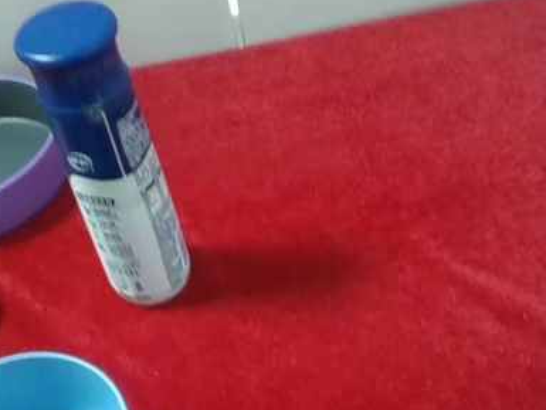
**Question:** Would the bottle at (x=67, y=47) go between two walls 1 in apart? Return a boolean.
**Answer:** False

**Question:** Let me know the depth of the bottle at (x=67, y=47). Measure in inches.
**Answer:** The range from the camera to the bottle at (x=67, y=47) is 15 in.

